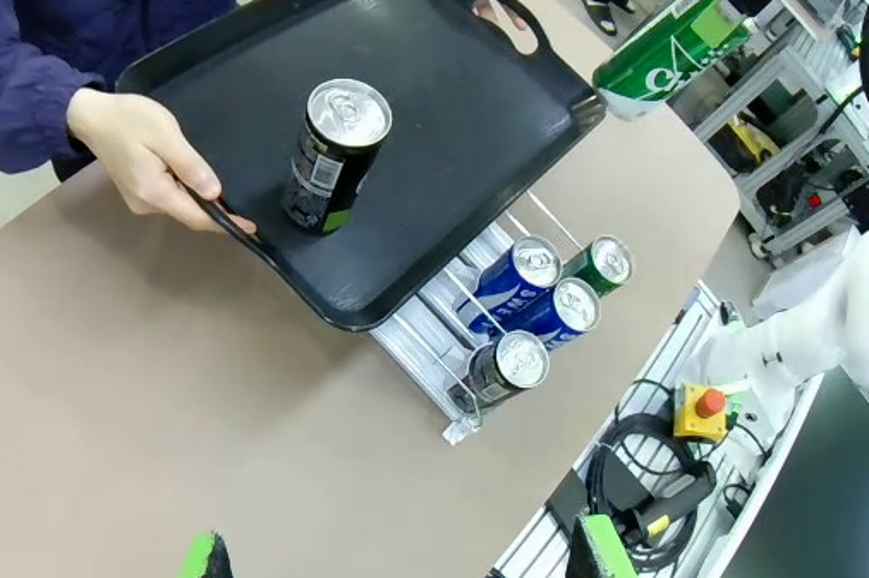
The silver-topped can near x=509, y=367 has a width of 48 mm.
